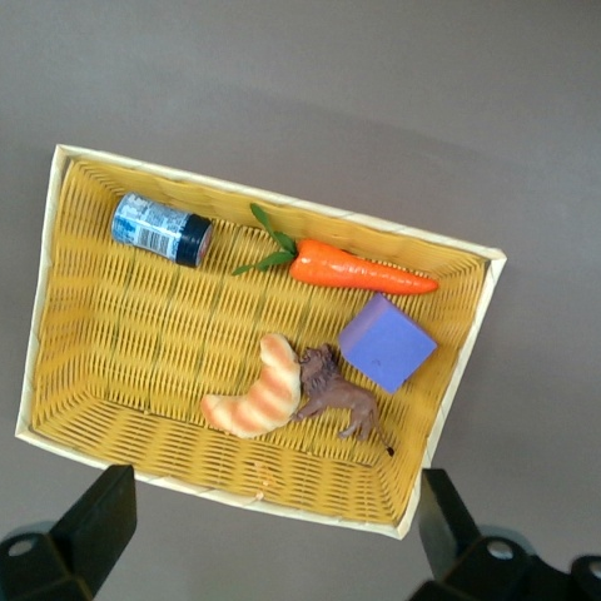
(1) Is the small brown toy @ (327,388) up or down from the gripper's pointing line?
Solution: Down
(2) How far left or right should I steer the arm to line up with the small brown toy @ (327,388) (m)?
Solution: Right: 0.026 metres
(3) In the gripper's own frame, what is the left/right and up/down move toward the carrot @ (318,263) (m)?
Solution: Right: 0.017 metres, up: 0.062 metres
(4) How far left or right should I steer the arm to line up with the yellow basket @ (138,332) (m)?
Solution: Left: 0.165 metres
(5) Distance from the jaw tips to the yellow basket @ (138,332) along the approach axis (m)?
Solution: 0.330 metres
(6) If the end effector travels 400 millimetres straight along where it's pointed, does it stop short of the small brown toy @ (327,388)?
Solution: No
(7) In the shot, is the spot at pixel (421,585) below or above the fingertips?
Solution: Below
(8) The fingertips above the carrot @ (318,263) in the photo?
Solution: No
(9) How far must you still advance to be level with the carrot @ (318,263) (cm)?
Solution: 28.5 centimetres
